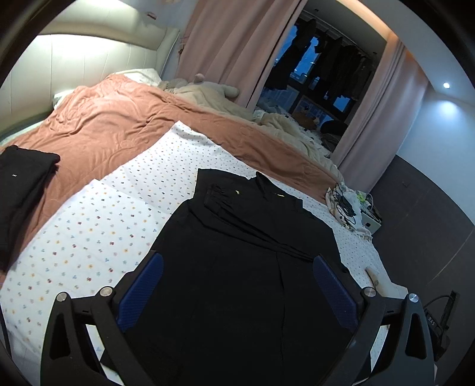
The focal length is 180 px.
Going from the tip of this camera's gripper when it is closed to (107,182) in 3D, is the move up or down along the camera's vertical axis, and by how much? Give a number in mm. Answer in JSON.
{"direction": "up", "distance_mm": 79}

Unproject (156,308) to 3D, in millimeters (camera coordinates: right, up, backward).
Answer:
(-115, -154, -212)

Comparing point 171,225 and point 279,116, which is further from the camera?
point 279,116

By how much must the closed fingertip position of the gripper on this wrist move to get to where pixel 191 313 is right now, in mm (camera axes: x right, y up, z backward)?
(-67, -135, -103)

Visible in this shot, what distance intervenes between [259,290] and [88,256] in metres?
0.322

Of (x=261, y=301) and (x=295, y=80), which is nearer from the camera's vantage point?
(x=261, y=301)

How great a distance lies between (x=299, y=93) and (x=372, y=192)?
4.945 feet

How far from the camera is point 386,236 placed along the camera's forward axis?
1234mm

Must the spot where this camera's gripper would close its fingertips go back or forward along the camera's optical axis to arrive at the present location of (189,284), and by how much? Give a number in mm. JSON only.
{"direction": "forward", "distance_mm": 144}

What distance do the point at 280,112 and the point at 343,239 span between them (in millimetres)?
1620

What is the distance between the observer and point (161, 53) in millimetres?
1037

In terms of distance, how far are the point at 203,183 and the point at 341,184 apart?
2.806 ft

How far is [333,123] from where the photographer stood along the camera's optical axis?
1.783 m

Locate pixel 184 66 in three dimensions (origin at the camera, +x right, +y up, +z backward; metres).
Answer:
(-0.447, 1.152, -1.210)

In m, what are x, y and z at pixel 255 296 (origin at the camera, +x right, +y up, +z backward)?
(0.036, -0.181, -0.311)

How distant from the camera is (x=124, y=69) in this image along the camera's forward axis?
0.764 metres

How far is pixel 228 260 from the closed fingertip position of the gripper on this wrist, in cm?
24.3

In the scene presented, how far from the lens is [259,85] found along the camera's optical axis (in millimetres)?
1304

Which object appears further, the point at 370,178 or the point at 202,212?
the point at 370,178

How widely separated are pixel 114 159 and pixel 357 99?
85.78 inches

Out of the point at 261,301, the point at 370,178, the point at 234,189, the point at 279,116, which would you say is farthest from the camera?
the point at 370,178

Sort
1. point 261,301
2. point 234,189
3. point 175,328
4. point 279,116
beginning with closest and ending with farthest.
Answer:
1. point 175,328
2. point 261,301
3. point 234,189
4. point 279,116

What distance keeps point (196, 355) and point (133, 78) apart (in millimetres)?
1274

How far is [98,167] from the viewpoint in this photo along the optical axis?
388mm

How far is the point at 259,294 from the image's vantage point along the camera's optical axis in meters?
0.317

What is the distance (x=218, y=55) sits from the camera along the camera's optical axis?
3.750 feet

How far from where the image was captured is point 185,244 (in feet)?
1.096
